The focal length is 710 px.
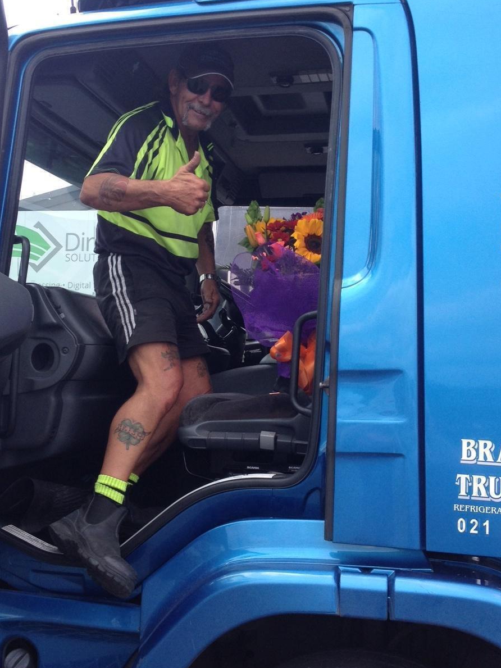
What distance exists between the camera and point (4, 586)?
218cm

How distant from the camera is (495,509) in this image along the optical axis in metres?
1.49

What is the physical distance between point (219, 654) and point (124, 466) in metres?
0.58

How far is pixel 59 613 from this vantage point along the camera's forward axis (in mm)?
1962

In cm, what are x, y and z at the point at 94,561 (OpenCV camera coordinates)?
(-41, 59, 187)

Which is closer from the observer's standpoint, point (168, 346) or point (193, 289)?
point (168, 346)

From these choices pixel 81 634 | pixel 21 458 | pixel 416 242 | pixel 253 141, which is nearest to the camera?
pixel 416 242

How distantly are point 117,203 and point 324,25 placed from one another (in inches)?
32.0

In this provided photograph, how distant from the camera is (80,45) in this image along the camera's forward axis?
6.47 feet

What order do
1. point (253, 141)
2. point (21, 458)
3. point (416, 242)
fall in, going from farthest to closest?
point (253, 141) → point (21, 458) → point (416, 242)

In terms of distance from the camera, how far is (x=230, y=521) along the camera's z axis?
1.87 m

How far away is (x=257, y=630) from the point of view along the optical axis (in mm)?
1849

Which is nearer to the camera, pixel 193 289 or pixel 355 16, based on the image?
pixel 355 16

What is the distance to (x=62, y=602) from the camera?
1989 millimetres

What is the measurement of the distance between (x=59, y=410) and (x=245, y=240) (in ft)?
2.67

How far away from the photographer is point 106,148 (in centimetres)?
222

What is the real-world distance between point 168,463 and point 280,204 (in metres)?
1.42

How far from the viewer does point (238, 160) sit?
3.20 meters

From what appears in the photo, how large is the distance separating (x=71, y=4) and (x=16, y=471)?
1491 mm

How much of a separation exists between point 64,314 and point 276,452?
911 millimetres

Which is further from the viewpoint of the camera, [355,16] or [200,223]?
[200,223]

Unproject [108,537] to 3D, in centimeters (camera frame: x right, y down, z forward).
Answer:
(-39, 55, 194)

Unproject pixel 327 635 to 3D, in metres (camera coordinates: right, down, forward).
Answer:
(0.19, 0.74, 1.76)
